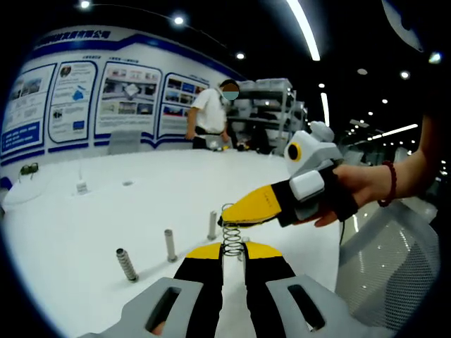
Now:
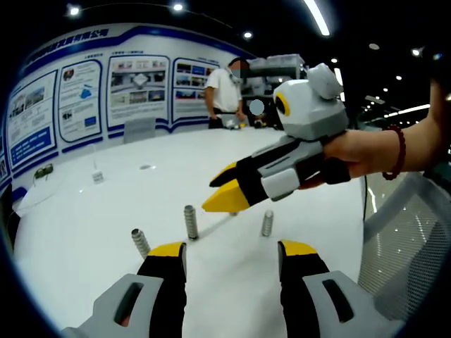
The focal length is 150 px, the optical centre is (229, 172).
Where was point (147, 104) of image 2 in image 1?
[135, 116]
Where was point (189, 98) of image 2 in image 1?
[176, 115]
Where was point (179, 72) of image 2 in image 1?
[169, 87]
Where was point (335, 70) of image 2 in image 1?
[322, 94]
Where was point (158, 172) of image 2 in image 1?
[141, 191]
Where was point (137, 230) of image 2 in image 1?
[121, 250]
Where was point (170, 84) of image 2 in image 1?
[160, 99]
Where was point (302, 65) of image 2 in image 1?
[290, 89]
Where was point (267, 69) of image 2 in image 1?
[255, 92]
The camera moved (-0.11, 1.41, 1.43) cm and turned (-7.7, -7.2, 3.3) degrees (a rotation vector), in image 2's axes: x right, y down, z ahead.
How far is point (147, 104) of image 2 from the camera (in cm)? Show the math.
In image 1: (135, 116)
Lens distortion: too large to triangulate
Depth by eye: about 176.7 cm
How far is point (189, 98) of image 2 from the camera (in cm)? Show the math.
In image 1: (176, 115)
Lens distortion: too large to triangulate
Depth by eye: about 222.5 cm
